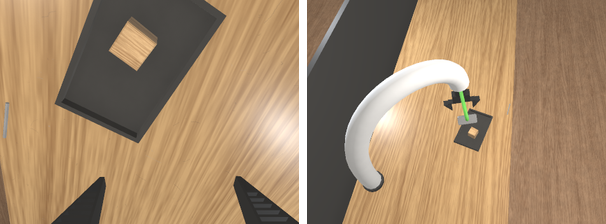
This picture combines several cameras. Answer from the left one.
Question: Quick one: depth of the surface at column 280, row 18? Answer in centimetres.
Answer: 24.0

Question: Quick one: depth of the cube at pixel column 134, row 44? Answer in centimetres.
Answer: 22.3

Question: Quick one: depth of the surface at column 186, row 65? Answer in centimetres.
Answer: 25.5

Question: Quick one: depth of the tray at pixel column 114, row 81? Answer in centimetres.
Answer: 28.2

Question: Quick one: depth of the surface at column 212, row 136? Answer in centimetres.
Answer: 31.9

